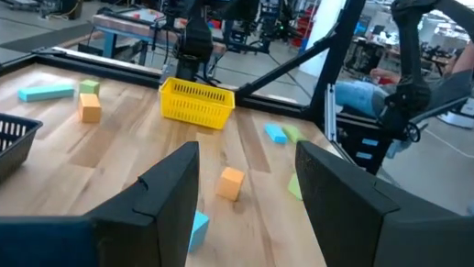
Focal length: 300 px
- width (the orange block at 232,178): 31 millimeters
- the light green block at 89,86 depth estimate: 588 millimeters
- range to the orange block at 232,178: 403 millimeters
